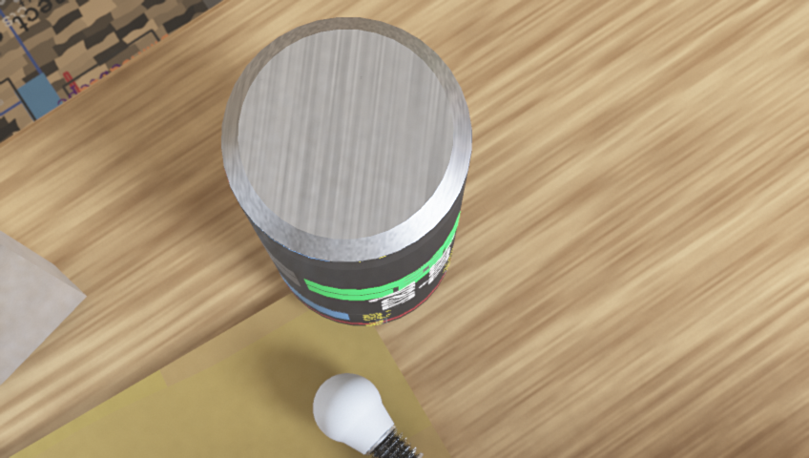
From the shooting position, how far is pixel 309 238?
12.21 inches

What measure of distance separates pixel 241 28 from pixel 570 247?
0.395 feet

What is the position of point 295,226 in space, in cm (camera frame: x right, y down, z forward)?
(-2.3, 0.0, 31.0)

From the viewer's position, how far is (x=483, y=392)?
0.440m

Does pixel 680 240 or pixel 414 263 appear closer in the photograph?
pixel 414 263

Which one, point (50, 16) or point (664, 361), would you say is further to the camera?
point (50, 16)

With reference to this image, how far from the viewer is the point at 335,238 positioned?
30.9cm

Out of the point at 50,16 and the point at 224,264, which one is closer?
the point at 224,264

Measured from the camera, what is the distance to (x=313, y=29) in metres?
0.319

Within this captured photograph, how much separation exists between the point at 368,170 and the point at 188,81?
15.9 cm

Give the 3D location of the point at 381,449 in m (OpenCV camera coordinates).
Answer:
(-0.007, 0.062, 0.421)

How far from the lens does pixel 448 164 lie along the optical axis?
1.023ft

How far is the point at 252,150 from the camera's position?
312 millimetres

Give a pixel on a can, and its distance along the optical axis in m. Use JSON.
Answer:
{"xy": [350, 165], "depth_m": 0.312}

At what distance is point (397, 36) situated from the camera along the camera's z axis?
12.52 inches

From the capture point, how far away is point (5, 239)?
0.371 metres

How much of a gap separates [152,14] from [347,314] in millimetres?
905
